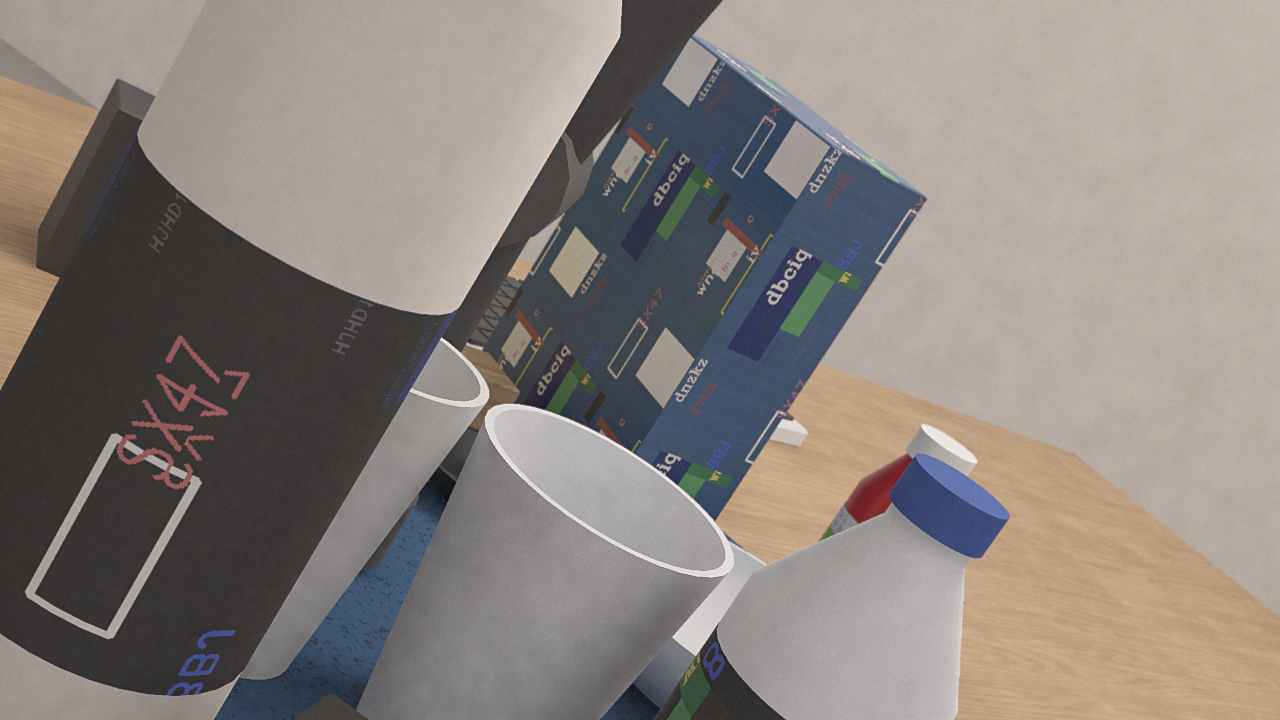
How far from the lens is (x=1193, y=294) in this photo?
3.035 m

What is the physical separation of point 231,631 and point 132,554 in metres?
0.037

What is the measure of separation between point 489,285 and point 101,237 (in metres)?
0.221

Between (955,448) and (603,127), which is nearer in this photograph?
(603,127)

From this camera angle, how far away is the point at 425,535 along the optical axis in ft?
2.321

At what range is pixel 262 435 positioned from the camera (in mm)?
404

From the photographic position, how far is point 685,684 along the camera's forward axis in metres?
0.484

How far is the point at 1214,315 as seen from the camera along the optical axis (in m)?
3.026

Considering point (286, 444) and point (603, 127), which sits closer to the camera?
point (286, 444)

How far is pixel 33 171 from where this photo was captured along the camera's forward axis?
83.2 centimetres

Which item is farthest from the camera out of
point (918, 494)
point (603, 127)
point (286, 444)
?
point (603, 127)

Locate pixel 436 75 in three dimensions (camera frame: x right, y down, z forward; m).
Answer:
(-0.044, -0.062, 0.379)

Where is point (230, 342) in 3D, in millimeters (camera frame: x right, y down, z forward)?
(-92, -4, 394)

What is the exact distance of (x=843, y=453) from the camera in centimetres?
124.0

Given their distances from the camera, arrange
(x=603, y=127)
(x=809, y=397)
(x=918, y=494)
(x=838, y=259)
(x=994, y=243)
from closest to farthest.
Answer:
(x=918, y=494)
(x=603, y=127)
(x=838, y=259)
(x=809, y=397)
(x=994, y=243)

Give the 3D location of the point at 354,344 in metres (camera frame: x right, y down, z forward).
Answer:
(-0.066, -0.004, 0.403)

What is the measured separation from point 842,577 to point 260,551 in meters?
0.151

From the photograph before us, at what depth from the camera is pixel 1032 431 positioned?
3139mm

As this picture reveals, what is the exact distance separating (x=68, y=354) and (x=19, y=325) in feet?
0.945

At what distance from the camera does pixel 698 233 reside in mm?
779

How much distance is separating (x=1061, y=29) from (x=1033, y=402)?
2.168ft

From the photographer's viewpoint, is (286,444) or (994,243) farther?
(994,243)

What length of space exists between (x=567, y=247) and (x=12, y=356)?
0.294 metres
